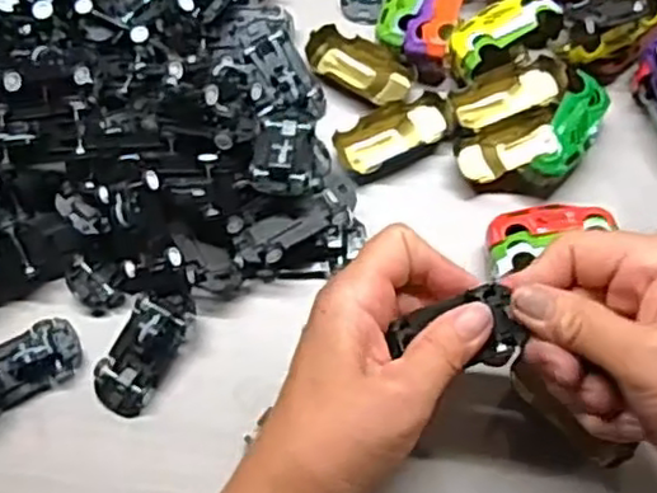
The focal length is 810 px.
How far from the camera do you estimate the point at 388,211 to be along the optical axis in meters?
0.435

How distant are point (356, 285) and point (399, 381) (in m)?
0.043

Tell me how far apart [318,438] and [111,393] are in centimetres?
14.7

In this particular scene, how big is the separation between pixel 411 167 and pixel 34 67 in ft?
0.662

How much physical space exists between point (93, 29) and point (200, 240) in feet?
0.467

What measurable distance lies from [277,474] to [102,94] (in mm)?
248

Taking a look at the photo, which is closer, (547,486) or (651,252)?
(651,252)

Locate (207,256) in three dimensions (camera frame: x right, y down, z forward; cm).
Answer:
(-6.1, 0.5, 40.9)

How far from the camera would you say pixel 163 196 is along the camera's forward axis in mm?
390

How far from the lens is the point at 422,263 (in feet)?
1.114

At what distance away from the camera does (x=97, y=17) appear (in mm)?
451

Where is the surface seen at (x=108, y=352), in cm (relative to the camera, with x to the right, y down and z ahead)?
(-11.0, 5.3, 40.3)

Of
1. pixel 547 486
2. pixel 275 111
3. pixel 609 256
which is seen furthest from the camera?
pixel 275 111

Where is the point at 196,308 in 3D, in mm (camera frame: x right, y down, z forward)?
(-67, 31, 410)

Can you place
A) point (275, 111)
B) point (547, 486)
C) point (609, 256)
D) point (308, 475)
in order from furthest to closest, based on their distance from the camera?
point (275, 111) > point (547, 486) > point (609, 256) > point (308, 475)

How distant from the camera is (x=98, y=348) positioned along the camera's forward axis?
1.333 ft

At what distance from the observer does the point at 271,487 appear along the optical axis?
0.296 m

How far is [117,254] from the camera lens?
0.405 meters

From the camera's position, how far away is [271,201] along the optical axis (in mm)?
413

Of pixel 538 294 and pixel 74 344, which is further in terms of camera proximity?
pixel 74 344

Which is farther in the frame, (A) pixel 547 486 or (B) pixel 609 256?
(A) pixel 547 486

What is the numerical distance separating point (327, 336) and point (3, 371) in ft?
0.603

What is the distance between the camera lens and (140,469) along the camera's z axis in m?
0.387
